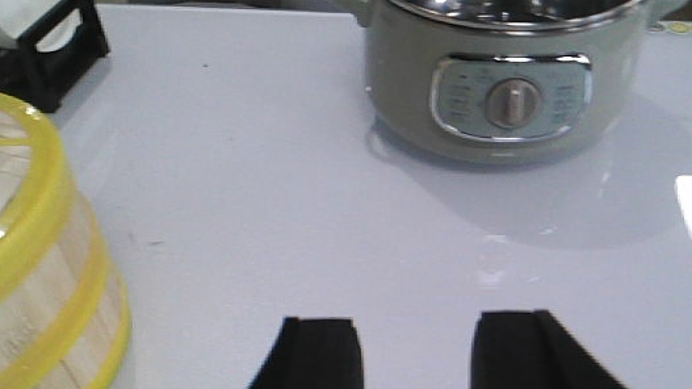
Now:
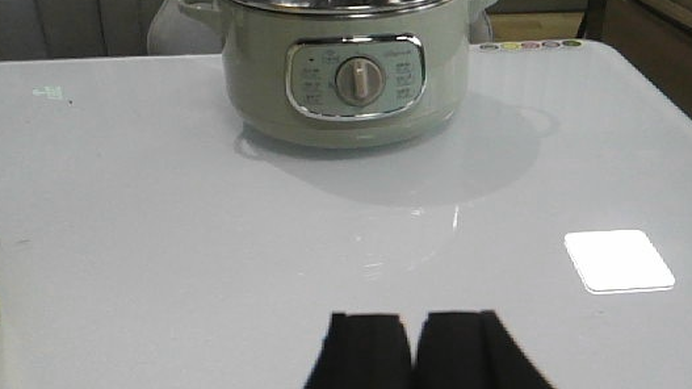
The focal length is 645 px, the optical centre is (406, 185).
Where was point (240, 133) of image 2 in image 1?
[372, 125]
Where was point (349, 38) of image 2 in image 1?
[509, 57]
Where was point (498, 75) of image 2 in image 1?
[662, 70]
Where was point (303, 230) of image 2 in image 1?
[435, 267]
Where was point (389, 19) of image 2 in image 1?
[557, 37]
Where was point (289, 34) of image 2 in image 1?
[441, 46]
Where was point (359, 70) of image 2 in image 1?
[514, 92]
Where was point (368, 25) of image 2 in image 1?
[531, 44]
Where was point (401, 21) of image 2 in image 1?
[570, 40]
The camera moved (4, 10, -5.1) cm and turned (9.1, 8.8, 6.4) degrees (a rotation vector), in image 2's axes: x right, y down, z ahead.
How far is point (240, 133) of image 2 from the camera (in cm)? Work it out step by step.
Match in image 1: (372, 125)
Lens distortion: small
Without the rotation = (372, 125) rotated by (-9.1, -8.8, -6.4) degrees = (270, 237)
Shift in y = 237 - 133 = 104 px
Pixels from centre = 237 - 185 = 52 px
Depth = (focal length * move down - pixels from centre * move ahead) / shift = (645 * 10 - 52 * (-5.1)) / 104 = (6450 - (-265.2)) / 104 = 6715.2 / 104 = 64.6 cm
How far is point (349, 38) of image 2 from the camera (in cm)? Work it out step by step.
Match in image 1: (509, 57)
Lens distortion: small
Without the rotation = (509, 57) rotated by (-9.1, -8.8, -6.4) degrees = (399, 157)
Shift in y = 157 - 38 = 119 px
Pixels from centre = 157 - 185 = -28 px
Depth = (focal length * move down - pixels from centre * move ahead) / shift = (645 * 10 - (-28) * (-5.1)) / 119 = (6450 - 142.8) / 119 = 6307.2 / 119 = 53.0 cm
